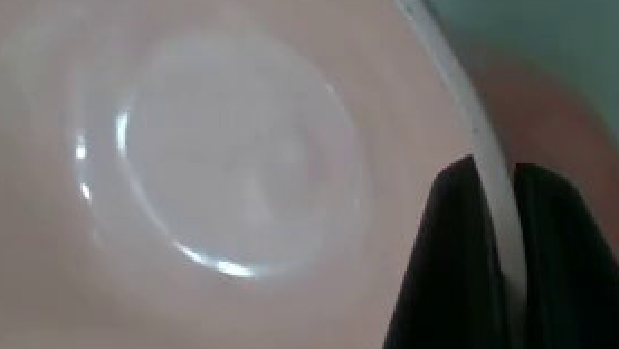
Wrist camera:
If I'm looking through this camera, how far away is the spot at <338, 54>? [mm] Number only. 143
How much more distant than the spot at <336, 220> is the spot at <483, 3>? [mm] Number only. 148
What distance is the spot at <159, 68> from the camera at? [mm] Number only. 169
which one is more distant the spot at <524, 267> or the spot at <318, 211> spot at <318, 211>
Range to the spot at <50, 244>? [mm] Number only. 183
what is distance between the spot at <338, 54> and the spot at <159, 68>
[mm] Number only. 46
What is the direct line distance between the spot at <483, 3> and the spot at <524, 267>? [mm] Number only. 233
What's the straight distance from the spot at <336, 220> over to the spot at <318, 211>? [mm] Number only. 5
